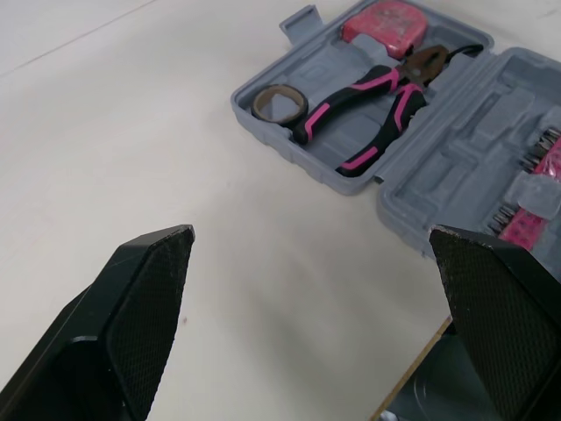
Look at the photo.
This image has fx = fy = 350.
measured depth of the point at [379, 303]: 192 mm
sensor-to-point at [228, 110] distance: 273 mm
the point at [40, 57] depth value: 325 mm
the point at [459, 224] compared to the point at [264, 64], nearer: the point at [459, 224]
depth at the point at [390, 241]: 210 mm
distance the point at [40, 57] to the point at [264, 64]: 218 mm
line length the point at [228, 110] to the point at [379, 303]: 183 mm
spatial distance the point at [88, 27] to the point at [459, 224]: 395 mm
